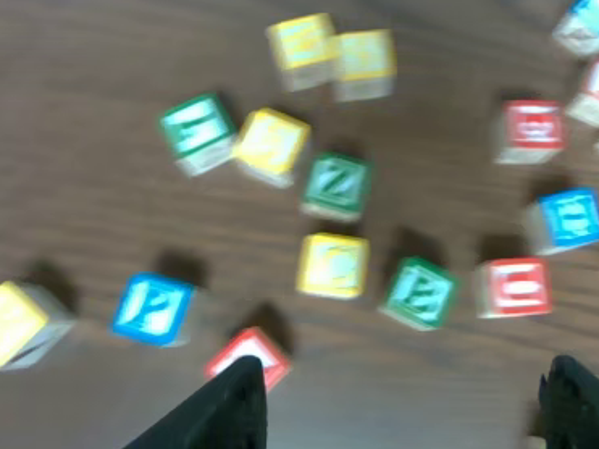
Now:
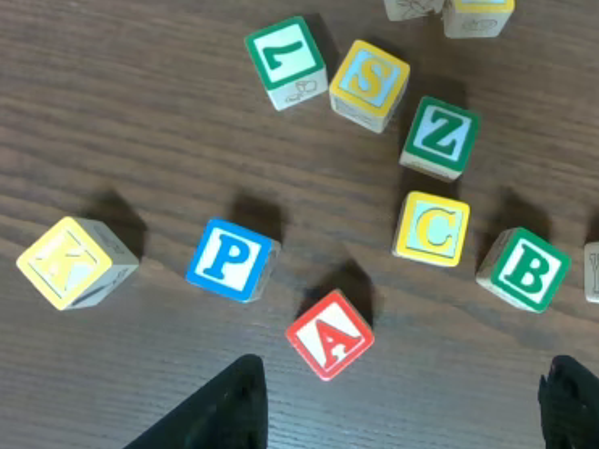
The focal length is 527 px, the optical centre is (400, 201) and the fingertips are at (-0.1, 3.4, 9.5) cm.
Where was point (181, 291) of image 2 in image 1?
[112, 344]
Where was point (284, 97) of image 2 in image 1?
[197, 164]
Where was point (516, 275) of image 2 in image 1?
[410, 299]
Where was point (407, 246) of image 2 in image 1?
[313, 282]
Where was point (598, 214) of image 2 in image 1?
[486, 240]
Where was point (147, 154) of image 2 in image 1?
[78, 224]
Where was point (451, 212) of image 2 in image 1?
[350, 249]
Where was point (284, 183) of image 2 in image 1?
[203, 239]
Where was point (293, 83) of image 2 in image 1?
[202, 151]
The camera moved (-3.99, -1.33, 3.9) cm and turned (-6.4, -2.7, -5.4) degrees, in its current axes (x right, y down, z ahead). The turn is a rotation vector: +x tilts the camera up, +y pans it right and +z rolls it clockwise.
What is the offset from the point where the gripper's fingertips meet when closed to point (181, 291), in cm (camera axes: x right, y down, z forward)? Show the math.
In image 1: (112, 344)
Lens distortion: small
Without the rotation = (112, 344) rotated by (6.4, 2.7, 5.4) degrees = (140, 255)
Parallax in x = 140 − 181 = -41 px
Pixels from centre = 140 − 400 = -260 px
Depth = (focal length × move right − pixels from centre × move ahead) / parallax = (527 × (-3.99) − (-260) × 3.9) / (-41) = (-2102.73 − (-1014)) / (-41) = -1088.73 / (-41) = 26.6 cm
Right of the camera = (x − centre x) × depth / focal length = (181 − 400) × 26.6 / 527 = -11.1 cm
Down from the camera = (y − centre y) × depth / focal length = (291 − 201) × 26.6 / 527 = 4.5 cm
Offset = (right, down, depth) − fingertips = (-11.1, 4.5, 26.6) − (-0.1, 3.4, 9.5) = (-11.0, 1.1, 17.1) cm
Between the fingers? no
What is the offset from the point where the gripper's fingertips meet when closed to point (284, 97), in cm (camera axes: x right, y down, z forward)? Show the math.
In image 1: (197, 164)
Lens distortion: small
Without the rotation = (197, 164) rotated by (6.4, 2.7, 5.4) degrees = (229, 87)
Parallax in x = 229 − 284 = -55 px
Pixels from centre = 229 − 400 = -171 px
Depth = (focal length × move right − pixels from centre × move ahead) / parallax = (527 × (-3.99) − (-171) × 3.9) / (-55) = (-2102.73 − (-666.9)) / (-55) = -1435.83 / (-55) = 26.1 cm
Right of the camera = (x − centre x) × depth / focal length = (284 − 400) × 26.1 / 527 = -5.7 cm
Down from the camera = (y − centre y) × depth / focal length = (97 − 201) × 26.1 / 527 = -5.2 cm
Offset = (right, down, depth) − fingertips = (-5.7, -5.2, 26.1) − (-0.1, 3.4, 9.5) = (-5.6, -8.6, 16.6) cm
Between the fingers? no
